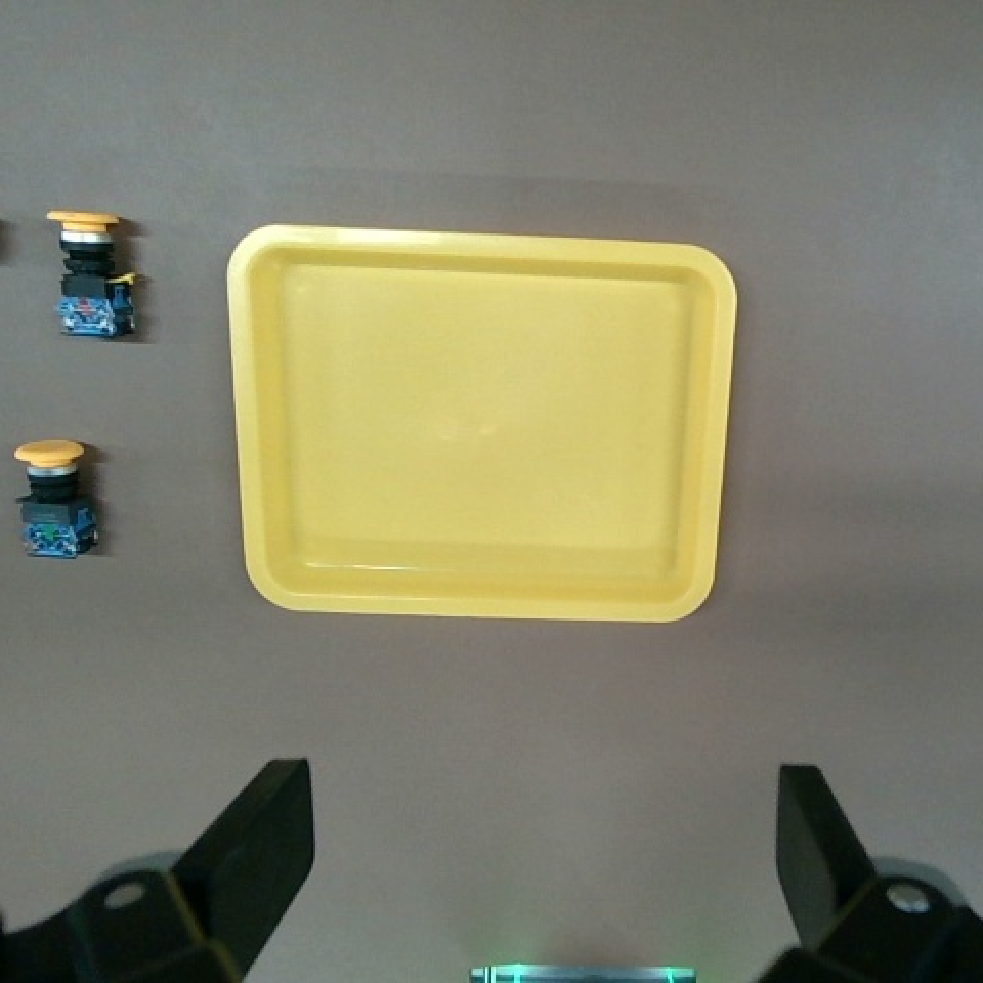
> Is the yellow tray more than 700 mm in width?
no
> Tell me how far into the scene the yellow tray sits, measured from the camera.
roughly 568 mm
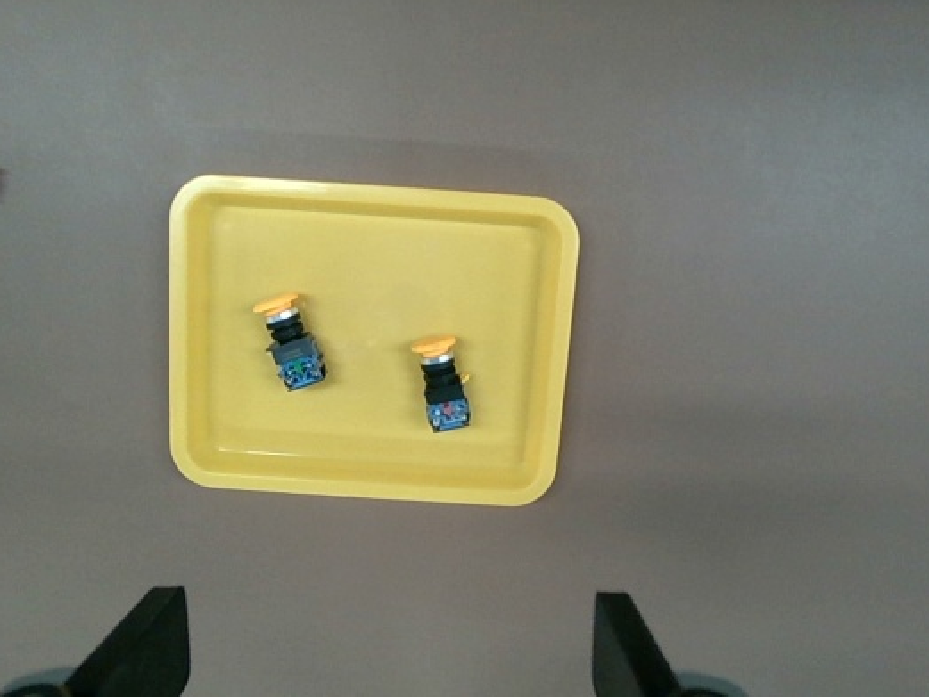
> Tell me how far into the scene the yellow tray sits, measured from the camera.
roughly 587 mm
